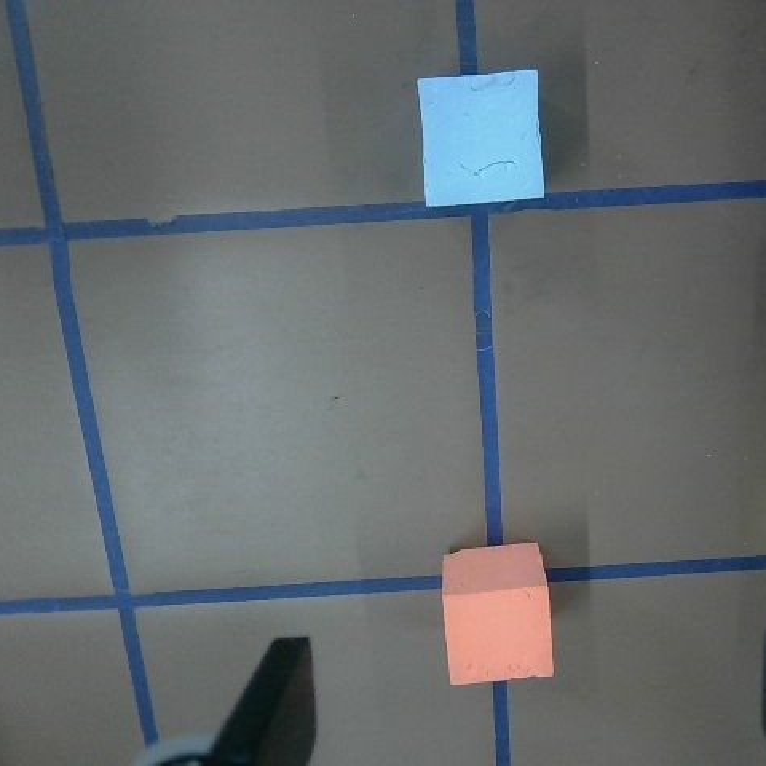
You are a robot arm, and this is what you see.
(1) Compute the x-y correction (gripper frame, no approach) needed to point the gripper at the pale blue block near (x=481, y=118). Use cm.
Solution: left 1.1 cm, then up 16.3 cm
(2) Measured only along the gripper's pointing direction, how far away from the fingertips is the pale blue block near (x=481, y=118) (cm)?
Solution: ~21.9 cm
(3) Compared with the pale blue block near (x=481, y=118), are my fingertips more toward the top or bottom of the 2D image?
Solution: bottom
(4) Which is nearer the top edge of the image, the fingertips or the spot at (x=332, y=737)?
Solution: the fingertips
